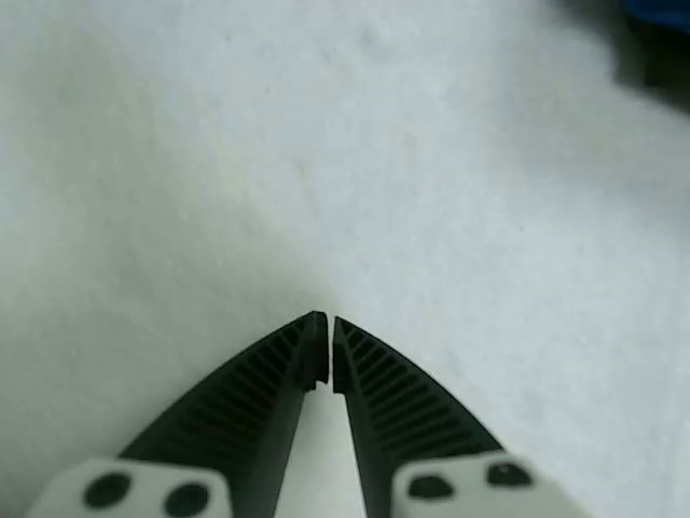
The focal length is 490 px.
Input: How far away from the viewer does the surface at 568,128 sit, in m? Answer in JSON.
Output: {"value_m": 0.140}
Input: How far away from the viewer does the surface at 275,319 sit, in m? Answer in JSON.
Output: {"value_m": 0.135}
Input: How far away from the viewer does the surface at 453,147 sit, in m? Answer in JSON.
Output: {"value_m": 0.140}
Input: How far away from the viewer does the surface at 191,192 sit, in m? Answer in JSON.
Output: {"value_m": 0.139}
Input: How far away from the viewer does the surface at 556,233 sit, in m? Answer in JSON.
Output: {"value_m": 0.137}
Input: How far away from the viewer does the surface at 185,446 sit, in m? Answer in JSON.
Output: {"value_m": 0.084}
